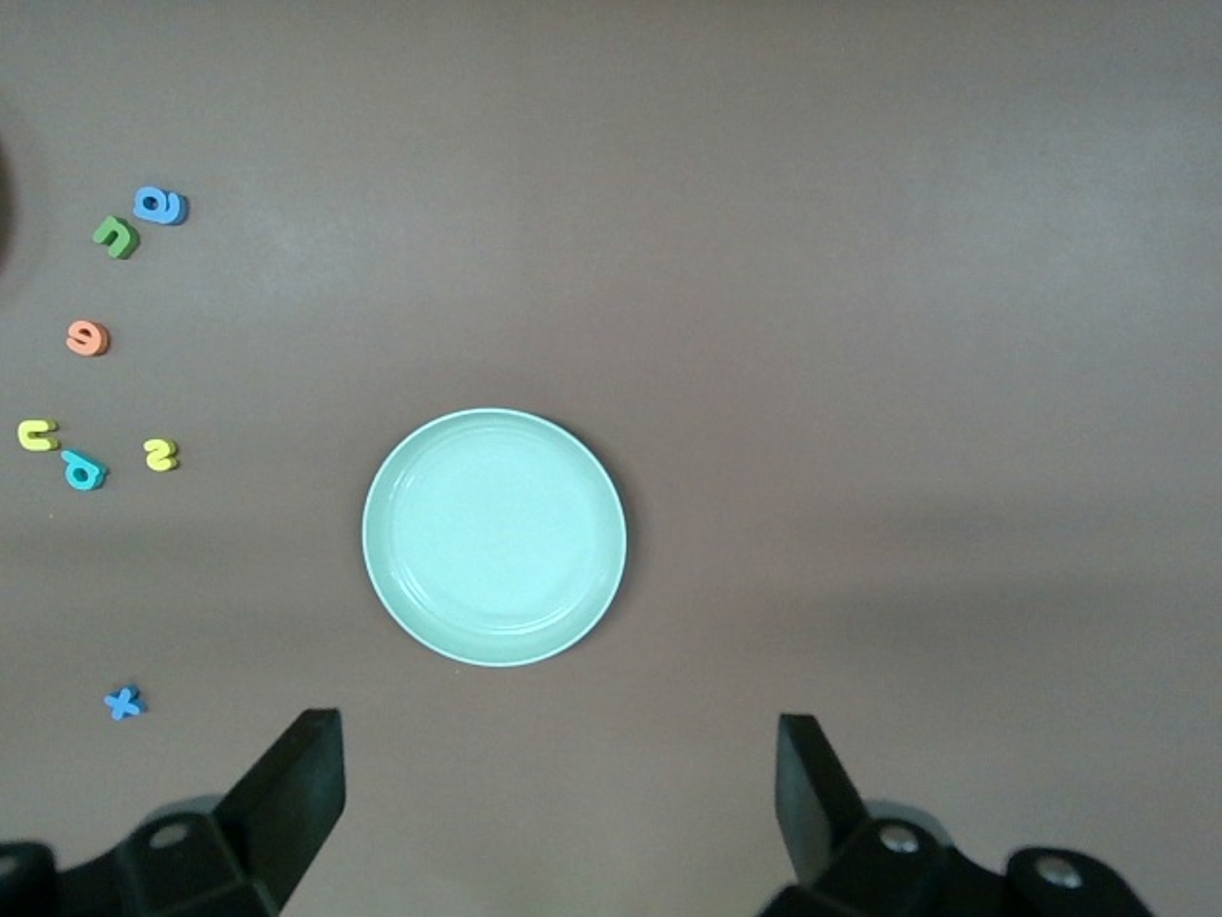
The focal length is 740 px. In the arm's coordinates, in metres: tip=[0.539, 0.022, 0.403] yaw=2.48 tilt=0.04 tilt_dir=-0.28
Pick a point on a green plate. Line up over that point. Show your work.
Green plate: at (497, 537)
Spot straight below the gripper: (617, 469)
Error right in the picture ~ -0.093 m
Error up in the picture ~ -0.052 m
Picture right, in the arm's axes = (cos(yaw), sin(yaw)) = (cos(2.48), sin(2.48)) = (-0.789, 0.614)
Picture up, in the arm's axes = (-sin(yaw), cos(yaw)) = (-0.614, -0.789)
Move = error right * picture right + error up * picture up = -0.093 * (-0.789, 0.614) + (-0.052) * (-0.614, -0.789) = (0.105, -0.016) m
New position = tip + move = (0.539, 0.022) + (0.105, -0.016) = (0.644, 0.006) m
Distance to move = sqrt(0.105**2 + (-0.016)**2) = 0.106 m
Lined up before moving (within 0.02 m)? 0.106 >= 0.02, so no
